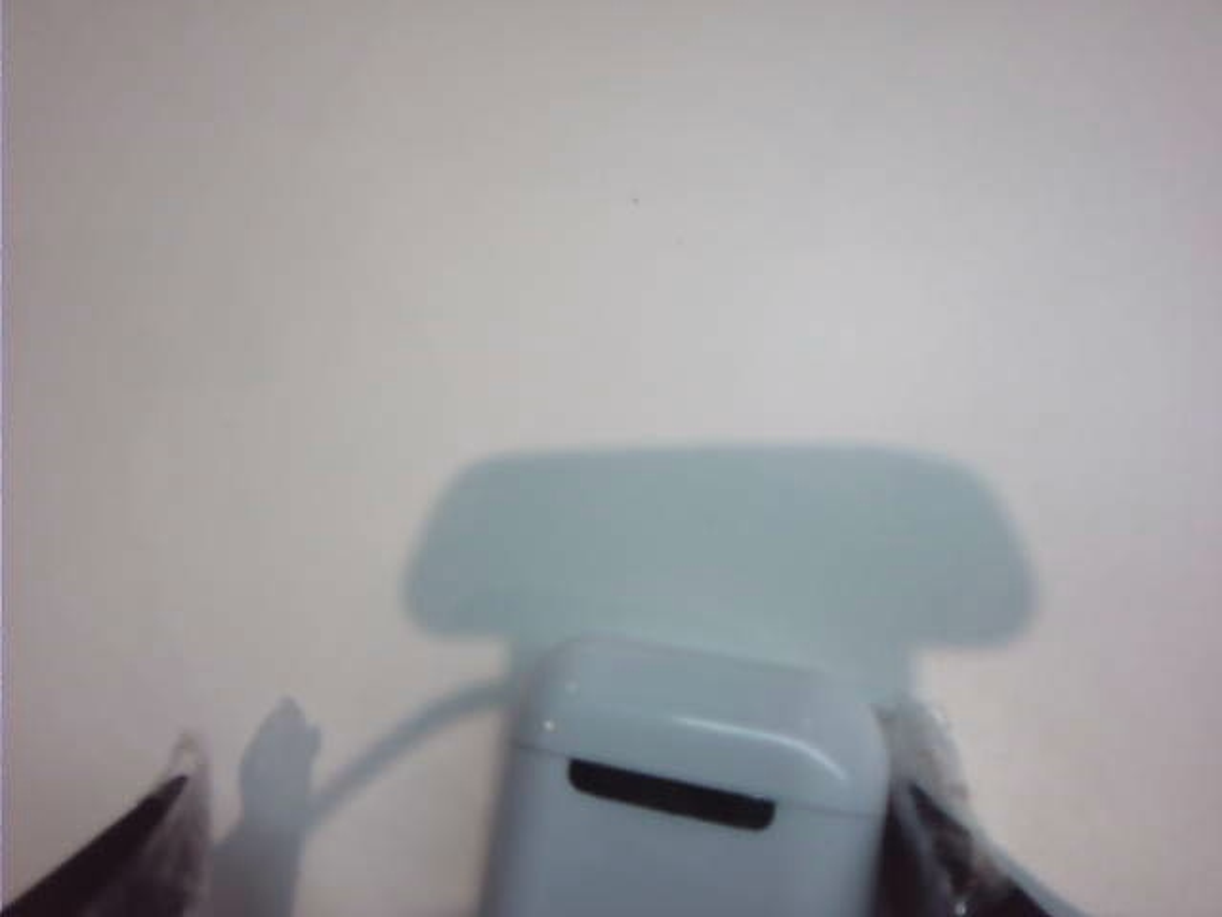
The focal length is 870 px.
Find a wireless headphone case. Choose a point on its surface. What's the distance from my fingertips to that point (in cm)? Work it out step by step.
Where the fingertips would meet: pixel (540, 794), depth ≈ 9.6 cm
Wireless headphone case: pixel (690, 793), depth ≈ 9.1 cm
Ahead = object depth - fingertip depth = 9.1 - 9.6 = -0.5 cm
Right of the fingertips ≈ 1.6 cm
Down from the fingertips ≈ -0.2 cm
Total distance = sqrt(ahead^2 + right^2 + down^2) = sqrt((-0.5)^2 + 1.6^2 + (-0.2)^2) = 1.7 cm
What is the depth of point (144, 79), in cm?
17.2
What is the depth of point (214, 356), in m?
0.149
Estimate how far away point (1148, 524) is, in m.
0.108
